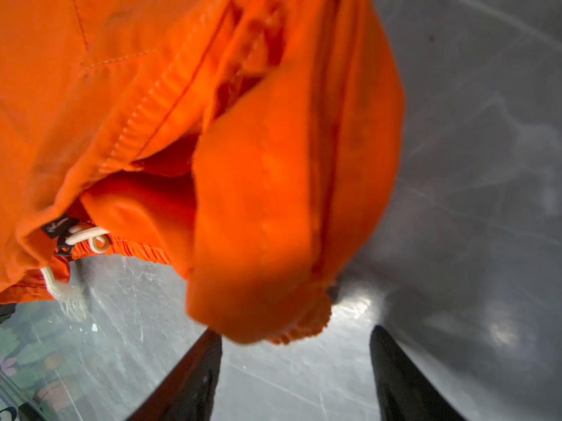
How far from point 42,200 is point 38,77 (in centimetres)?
16.8

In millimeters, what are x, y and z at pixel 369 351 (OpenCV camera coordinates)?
(39, 58, 104)

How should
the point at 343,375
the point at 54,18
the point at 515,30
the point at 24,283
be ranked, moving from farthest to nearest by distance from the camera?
the point at 24,283 → the point at 54,18 → the point at 343,375 → the point at 515,30

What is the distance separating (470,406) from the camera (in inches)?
3.45

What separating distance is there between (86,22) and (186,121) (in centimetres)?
15.3

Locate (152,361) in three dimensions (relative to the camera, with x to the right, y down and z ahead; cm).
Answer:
(-4.0, 4.4, 7.7)

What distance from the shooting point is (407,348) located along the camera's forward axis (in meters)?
0.095

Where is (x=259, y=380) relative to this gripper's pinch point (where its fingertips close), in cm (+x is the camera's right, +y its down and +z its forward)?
(-1.6, 4.6, 4.7)

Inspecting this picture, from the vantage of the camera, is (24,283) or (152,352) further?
(24,283)

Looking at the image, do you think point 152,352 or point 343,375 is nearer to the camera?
point 152,352

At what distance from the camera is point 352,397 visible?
0.112m

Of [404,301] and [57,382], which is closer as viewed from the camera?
[404,301]

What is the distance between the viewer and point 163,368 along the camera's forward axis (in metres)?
0.084

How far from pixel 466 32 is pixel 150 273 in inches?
8.42

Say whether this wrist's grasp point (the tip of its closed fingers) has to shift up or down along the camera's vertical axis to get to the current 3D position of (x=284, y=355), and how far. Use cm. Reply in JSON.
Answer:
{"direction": "down", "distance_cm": 2.6}

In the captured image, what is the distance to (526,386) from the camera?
0.078 m

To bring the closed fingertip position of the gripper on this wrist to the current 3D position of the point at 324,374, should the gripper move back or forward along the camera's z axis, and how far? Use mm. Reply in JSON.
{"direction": "forward", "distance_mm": 23}

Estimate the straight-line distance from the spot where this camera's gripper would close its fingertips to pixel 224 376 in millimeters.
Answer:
91

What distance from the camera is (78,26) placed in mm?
160

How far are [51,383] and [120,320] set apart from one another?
0.877ft

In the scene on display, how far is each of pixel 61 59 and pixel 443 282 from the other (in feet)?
0.875

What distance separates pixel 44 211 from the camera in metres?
0.090

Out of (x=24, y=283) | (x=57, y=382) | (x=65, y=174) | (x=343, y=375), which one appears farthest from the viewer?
(x=57, y=382)

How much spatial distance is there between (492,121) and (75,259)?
1.022ft

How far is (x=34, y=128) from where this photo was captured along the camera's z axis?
20.1 cm

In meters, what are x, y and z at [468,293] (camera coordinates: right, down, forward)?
(0.067, 0.028, 0.081)

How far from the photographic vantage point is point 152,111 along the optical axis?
7.1cm
